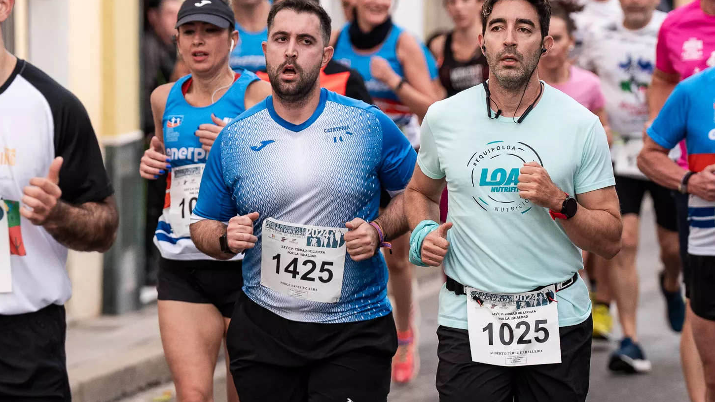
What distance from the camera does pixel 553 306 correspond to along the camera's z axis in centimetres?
1304

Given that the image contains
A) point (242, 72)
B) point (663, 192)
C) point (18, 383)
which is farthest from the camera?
point (663, 192)

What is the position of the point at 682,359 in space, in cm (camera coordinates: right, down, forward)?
(132, 64, 1834)

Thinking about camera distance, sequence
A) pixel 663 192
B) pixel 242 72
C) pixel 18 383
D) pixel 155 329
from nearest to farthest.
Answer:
pixel 18 383, pixel 242 72, pixel 663 192, pixel 155 329

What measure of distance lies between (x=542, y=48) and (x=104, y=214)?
1.92m

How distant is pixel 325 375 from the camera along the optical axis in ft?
43.9

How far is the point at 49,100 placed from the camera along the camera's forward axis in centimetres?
1158

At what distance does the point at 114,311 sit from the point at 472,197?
15.8 m

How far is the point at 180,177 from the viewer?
15609 millimetres

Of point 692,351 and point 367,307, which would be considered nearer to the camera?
point 367,307

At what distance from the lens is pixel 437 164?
13178mm

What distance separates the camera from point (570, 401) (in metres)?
13.1

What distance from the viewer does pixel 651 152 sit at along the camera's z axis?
16.2 metres

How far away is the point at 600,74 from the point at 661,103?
16.6ft

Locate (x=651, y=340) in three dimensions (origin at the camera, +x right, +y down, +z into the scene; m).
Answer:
(1.66, 0.79, 25.56)

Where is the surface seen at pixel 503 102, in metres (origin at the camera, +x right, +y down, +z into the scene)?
(0.42, -0.28, 13.09)

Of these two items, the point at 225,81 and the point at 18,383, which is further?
the point at 225,81

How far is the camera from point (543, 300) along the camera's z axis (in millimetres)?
13024

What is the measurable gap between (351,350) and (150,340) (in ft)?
41.3

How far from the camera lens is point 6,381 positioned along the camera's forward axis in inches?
456

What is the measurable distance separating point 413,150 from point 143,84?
57.7 feet

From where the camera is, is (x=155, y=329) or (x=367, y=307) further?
(x=155, y=329)

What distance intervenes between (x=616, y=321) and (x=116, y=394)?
510 centimetres
